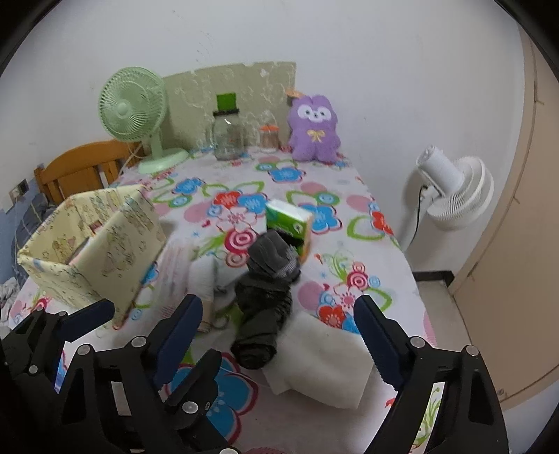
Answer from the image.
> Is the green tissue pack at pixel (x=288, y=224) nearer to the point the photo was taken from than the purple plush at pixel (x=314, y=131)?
yes
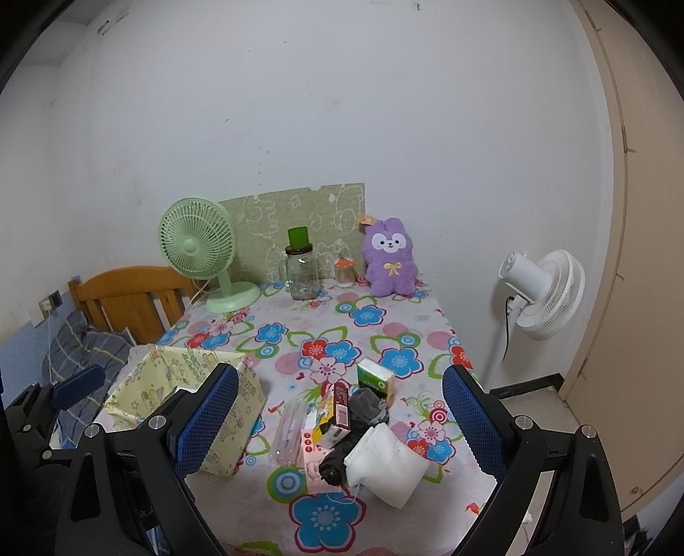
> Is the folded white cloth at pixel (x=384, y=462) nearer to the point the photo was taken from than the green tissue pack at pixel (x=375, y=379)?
yes
